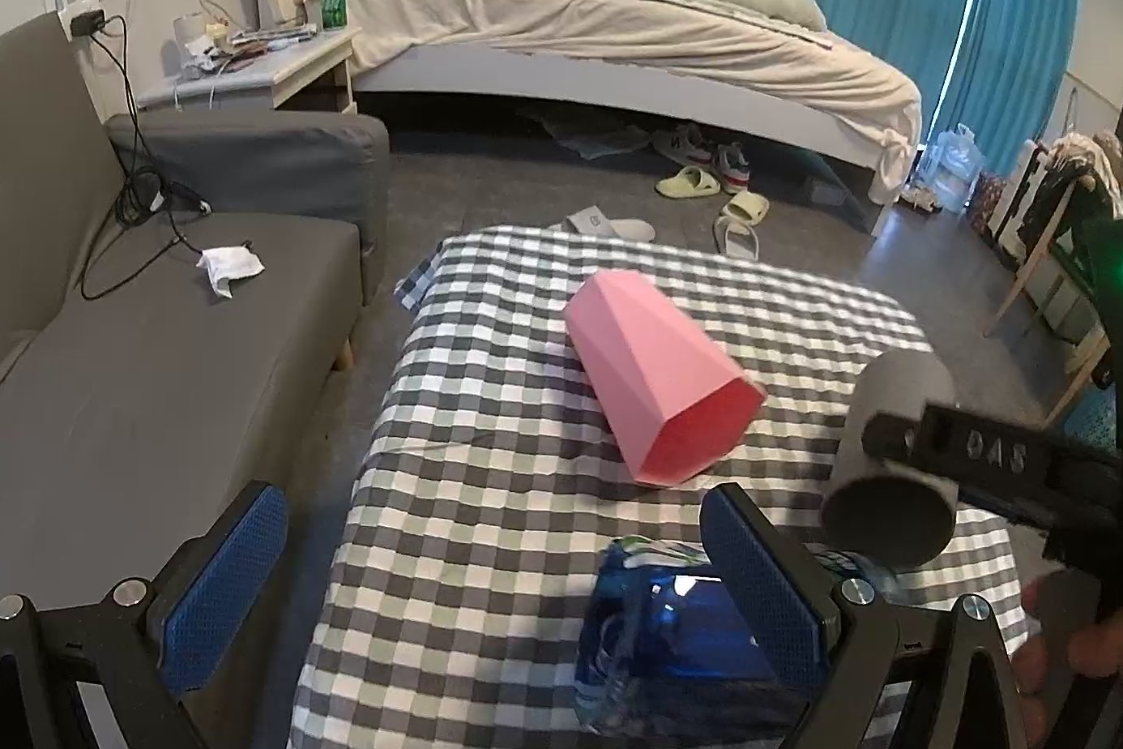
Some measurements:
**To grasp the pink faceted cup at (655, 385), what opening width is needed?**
58 millimeters

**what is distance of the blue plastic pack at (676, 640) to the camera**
111 millimeters

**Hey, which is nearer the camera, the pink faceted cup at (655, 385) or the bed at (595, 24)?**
the pink faceted cup

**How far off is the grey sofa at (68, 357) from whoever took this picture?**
500 millimeters

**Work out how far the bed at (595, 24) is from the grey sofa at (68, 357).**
1403 millimeters

